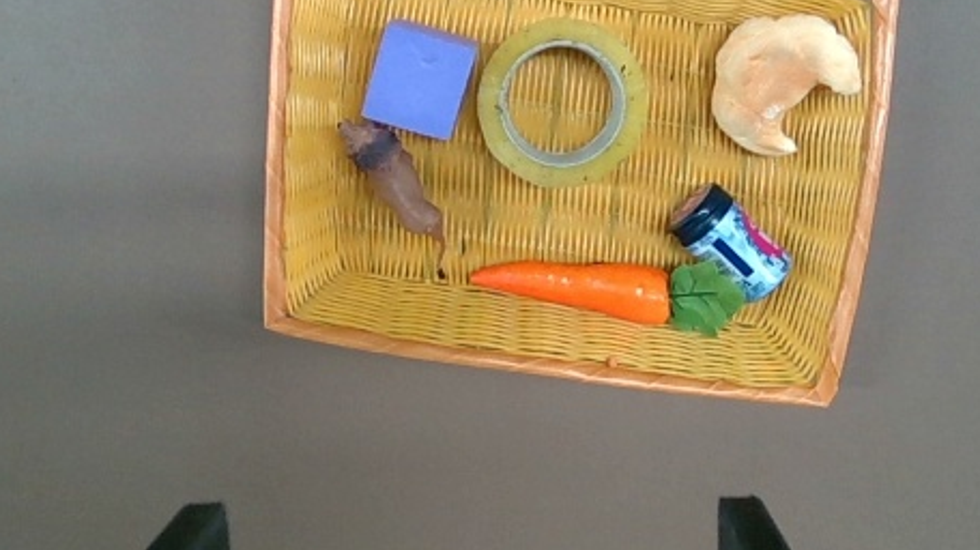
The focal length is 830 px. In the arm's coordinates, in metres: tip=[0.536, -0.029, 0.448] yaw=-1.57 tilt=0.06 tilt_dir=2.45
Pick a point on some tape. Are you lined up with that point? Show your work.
Tape: at (609, 147)
Going straight down, the gripper lands at: (533, 194)
Offset right in the picture ≈ 0.052 m
Offset up in the picture ≈ 0.036 m
Picture right, in the arm's axes = (cos(yaw), sin(yaw)) = (cos(-1.57), sin(-1.57)) = (0.001, -1.000)
Picture up, in the arm's axes = (-sin(yaw), cos(yaw)) = (1.000, 0.001)
Move = offset right × picture right + offset up × picture up = 0.052 × (0.001, -1.000) + 0.036 × (1.000, 0.001) = (0.036, -0.052) m
Target = tip + move = (0.536, -0.029) + (0.036, -0.052) = (0.572, -0.081) m
Distance to move = √(0.036² + (-0.052)²) = 0.063 m
Lined up (within 0.02 m)? 0.063 ≥ 0.02, so no
